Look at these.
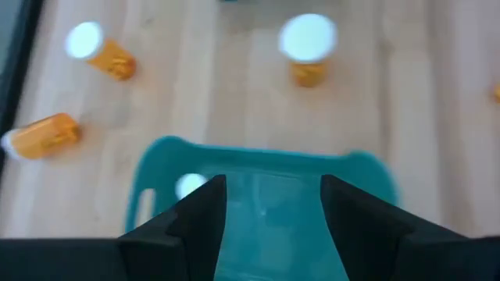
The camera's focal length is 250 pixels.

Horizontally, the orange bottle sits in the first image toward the left.
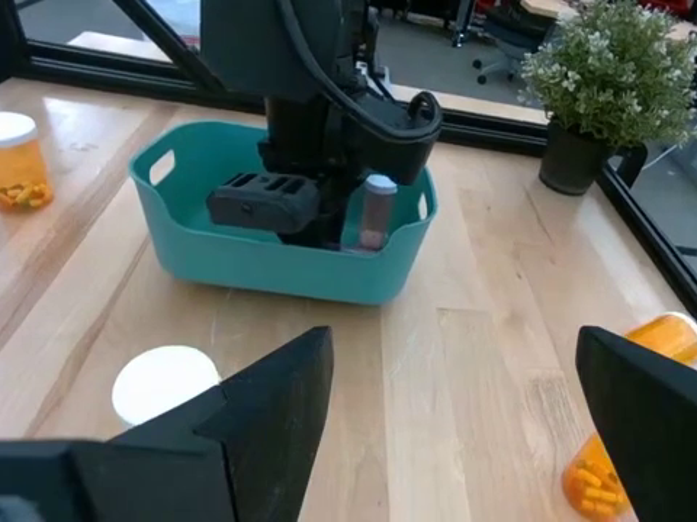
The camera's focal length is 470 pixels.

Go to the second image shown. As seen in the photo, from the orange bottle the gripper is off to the left.
